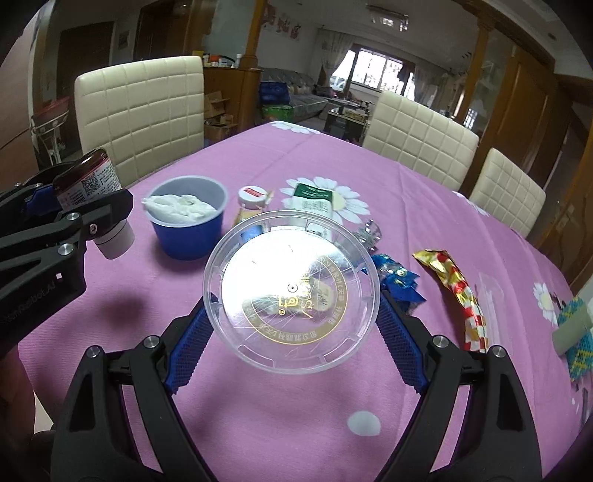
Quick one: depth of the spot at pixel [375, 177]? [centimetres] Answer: 45.5
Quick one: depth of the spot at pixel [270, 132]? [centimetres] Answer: 53.7
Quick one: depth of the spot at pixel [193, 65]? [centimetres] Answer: 46.5
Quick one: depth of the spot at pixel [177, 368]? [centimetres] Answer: 6.2
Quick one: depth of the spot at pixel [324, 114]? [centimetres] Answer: 403.0
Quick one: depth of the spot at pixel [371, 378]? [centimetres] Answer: 15.5
